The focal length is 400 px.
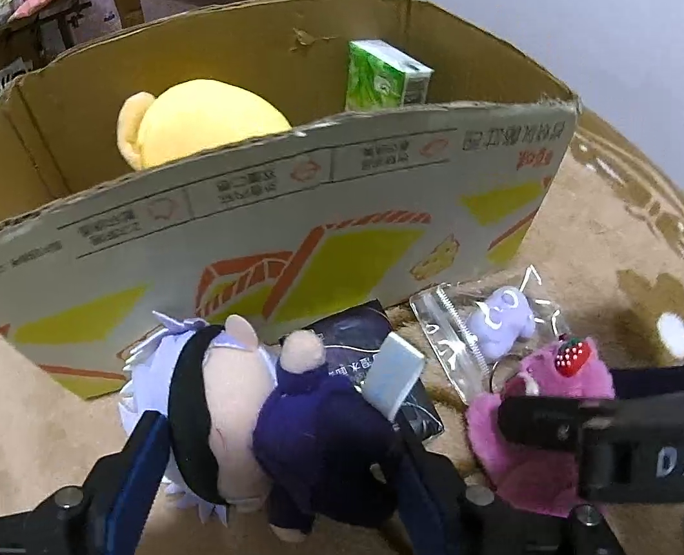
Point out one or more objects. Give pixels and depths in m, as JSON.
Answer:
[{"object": "printed cardboard box", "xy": [253, 230], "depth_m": 0.116}, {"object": "green-and-white tissue pack", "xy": [382, 75], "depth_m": 0.200}, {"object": "yellow plush", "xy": [202, 120], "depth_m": 0.177}]

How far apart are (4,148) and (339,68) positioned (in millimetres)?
196

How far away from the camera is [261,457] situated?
0.103m

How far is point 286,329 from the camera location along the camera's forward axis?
0.170 m

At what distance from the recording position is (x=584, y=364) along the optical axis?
5.35 inches

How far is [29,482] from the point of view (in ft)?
0.399

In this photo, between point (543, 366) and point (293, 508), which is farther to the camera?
point (543, 366)

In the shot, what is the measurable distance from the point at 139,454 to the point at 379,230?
0.105 metres

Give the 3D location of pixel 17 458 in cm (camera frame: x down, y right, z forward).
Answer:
(8.4, -15.1, 12.7)

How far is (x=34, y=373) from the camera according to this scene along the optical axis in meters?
0.155

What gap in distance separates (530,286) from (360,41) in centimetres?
17.4

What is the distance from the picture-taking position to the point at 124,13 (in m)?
1.293

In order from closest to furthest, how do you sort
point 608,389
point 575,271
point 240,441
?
point 240,441, point 608,389, point 575,271

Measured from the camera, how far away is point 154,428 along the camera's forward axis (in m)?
0.095

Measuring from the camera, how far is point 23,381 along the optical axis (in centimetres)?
15.1

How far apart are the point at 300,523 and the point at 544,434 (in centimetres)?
9.0

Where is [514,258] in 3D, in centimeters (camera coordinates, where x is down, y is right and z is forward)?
(-1.3, 10.3, 22.0)

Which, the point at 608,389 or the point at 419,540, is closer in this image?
the point at 419,540
